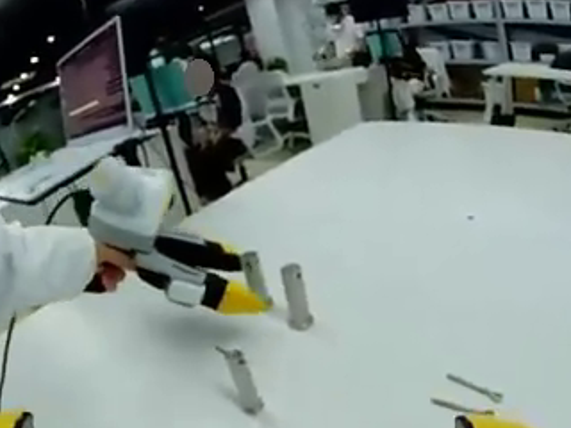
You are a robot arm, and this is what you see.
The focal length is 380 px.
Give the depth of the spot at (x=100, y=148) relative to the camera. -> 666 mm from the camera.
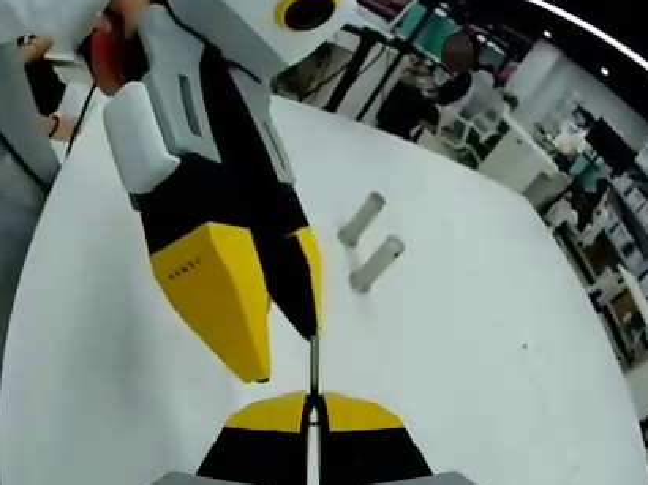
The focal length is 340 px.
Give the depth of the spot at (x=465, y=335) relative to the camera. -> 368 mm from the camera.
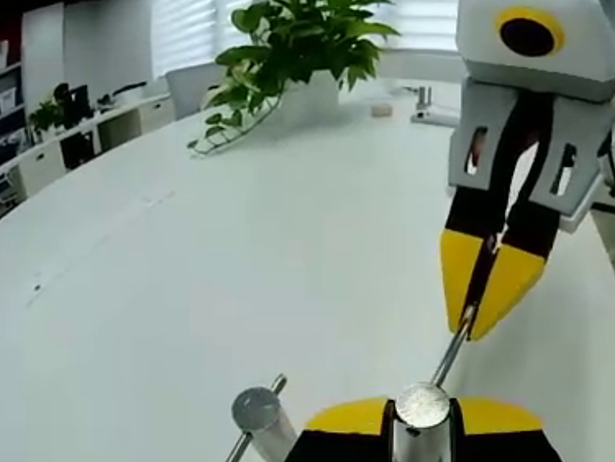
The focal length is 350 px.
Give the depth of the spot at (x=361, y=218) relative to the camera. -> 365 mm from the camera.
